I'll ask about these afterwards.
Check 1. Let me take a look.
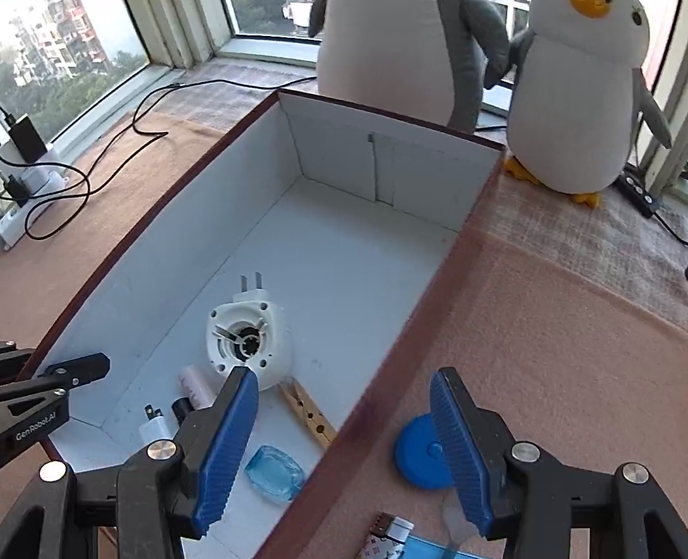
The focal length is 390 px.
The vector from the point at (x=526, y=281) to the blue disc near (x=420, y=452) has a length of 16.0 centimeters.
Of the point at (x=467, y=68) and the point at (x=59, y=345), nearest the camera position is the point at (x=59, y=345).
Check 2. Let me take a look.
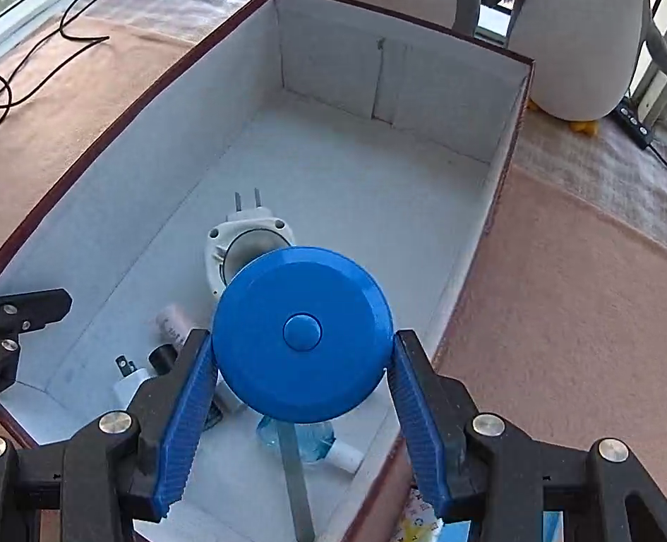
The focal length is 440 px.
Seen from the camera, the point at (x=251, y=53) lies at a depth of 27.7 centimeters.
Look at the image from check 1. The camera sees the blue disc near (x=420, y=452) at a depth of 22.2 centimeters.
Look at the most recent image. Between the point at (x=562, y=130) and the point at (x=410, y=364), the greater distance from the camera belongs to the point at (x=562, y=130).
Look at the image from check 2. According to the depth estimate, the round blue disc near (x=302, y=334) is 11.1 centimeters from the camera.
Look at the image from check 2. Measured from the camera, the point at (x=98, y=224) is 21.7 centimeters away.
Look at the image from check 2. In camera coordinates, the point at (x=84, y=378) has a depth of 23.2 centimeters.
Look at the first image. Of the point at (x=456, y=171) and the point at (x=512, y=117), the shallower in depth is the point at (x=456, y=171).
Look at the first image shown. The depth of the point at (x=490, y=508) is 6.3 centimeters.
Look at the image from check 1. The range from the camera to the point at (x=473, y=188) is 27.0 centimeters.
